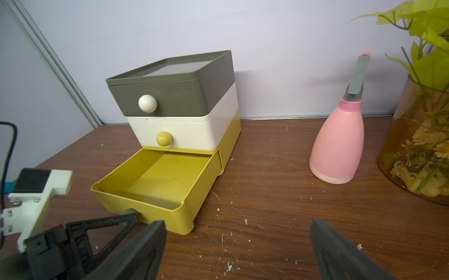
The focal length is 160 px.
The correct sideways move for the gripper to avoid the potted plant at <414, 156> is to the left.
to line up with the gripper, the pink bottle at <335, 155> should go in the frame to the left.
